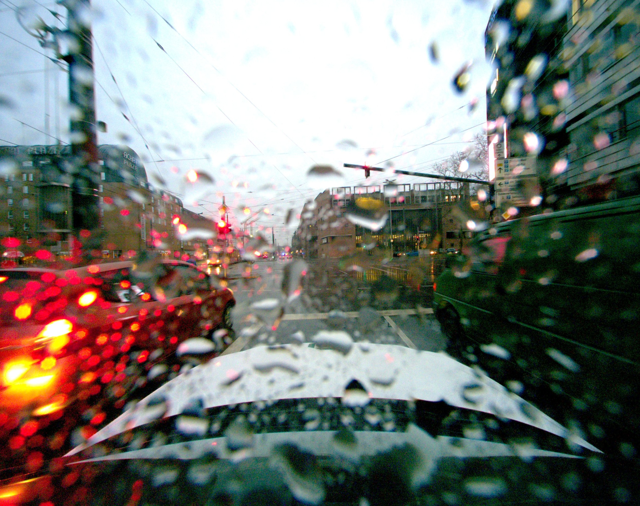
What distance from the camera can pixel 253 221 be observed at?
13.0 m

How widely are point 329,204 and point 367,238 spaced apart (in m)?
14.6

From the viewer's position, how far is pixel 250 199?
12894mm

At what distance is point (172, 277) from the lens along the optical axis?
331 centimetres

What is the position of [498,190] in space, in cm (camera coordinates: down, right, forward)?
(-352, 1025, 1409)

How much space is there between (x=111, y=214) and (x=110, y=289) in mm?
4232

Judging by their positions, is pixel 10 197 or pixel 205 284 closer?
pixel 205 284

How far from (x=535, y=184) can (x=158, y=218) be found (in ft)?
273

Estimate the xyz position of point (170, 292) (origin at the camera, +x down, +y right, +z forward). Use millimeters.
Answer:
(573, -2164, 3377)

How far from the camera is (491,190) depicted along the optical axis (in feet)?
47.2

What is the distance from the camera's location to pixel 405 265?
142 feet

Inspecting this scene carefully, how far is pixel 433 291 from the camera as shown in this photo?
4.18 m

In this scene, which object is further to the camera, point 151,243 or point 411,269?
point 151,243

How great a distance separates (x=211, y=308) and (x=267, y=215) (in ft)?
31.5

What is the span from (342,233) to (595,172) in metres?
58.2

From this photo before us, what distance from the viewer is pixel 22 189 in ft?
177

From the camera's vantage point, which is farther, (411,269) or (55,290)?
(411,269)

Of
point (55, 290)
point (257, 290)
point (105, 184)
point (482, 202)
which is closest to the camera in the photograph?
point (55, 290)

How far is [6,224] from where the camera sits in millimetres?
53738

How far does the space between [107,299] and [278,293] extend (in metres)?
6.78

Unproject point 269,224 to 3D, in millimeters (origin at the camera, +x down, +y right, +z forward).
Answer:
(-1496, -3048, 13286)

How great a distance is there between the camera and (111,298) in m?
2.31

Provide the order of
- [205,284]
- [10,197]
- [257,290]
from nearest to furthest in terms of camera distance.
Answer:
[205,284] < [257,290] < [10,197]
